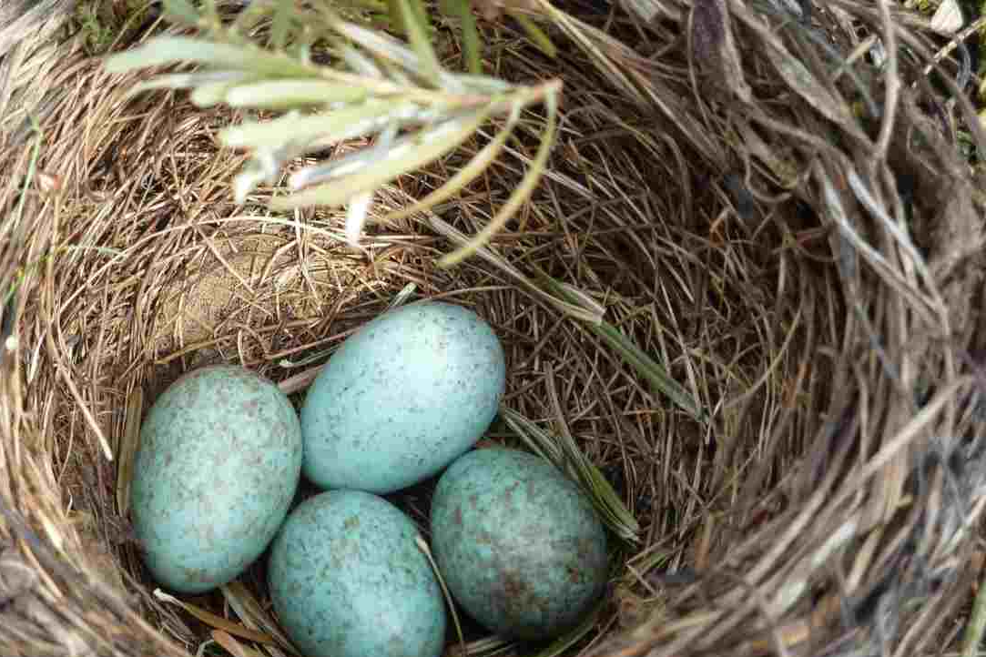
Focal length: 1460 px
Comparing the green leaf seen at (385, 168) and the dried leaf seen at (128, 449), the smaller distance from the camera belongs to the green leaf.
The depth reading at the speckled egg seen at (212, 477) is 18 centimeters.
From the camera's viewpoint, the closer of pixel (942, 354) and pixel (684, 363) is pixel (942, 354).
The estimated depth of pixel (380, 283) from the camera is 21 centimeters.
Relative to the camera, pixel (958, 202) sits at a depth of 16 centimeters.
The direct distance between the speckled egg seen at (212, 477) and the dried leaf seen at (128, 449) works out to 2 centimeters.
